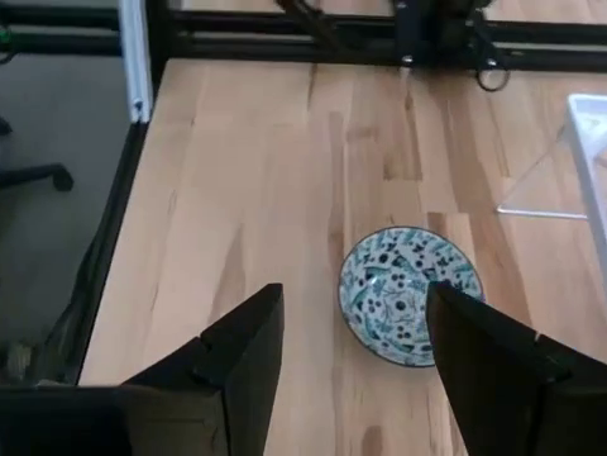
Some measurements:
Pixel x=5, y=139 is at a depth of 1.6 m.
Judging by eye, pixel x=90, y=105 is 1.7 m from the camera.
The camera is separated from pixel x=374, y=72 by 0.5 m.
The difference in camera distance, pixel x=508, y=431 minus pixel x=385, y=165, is -0.4 m.
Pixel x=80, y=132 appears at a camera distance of 1.6 m.
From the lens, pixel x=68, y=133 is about 1.6 m away.
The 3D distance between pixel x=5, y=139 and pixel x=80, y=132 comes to 0.3 m.
